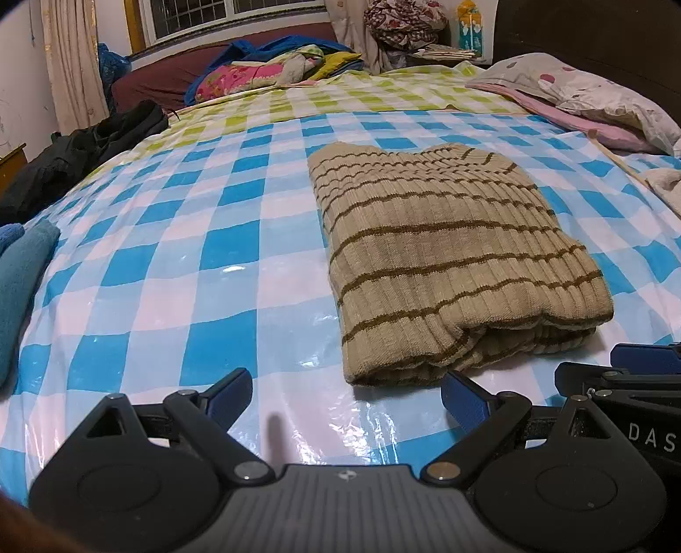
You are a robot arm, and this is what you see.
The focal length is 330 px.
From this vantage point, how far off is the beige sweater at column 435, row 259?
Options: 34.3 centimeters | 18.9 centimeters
18.9 centimeters

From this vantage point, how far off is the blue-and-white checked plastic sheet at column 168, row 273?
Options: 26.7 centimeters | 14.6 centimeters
26.7 centimeters

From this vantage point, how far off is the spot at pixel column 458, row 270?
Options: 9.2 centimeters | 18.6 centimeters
18.6 centimeters

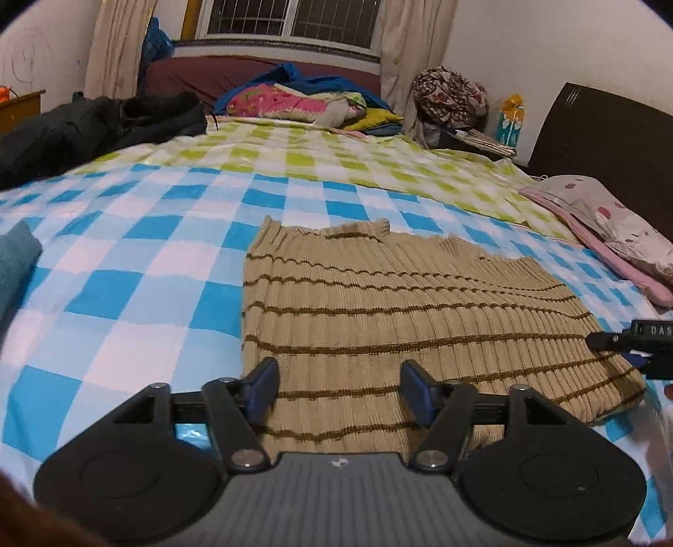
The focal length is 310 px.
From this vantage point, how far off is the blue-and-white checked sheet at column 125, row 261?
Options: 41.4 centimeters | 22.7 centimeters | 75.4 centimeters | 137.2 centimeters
22.7 centimeters

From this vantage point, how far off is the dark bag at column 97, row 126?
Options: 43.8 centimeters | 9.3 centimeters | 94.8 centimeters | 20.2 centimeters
43.8 centimeters

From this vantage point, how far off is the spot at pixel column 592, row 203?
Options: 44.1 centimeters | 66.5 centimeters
66.5 centimeters

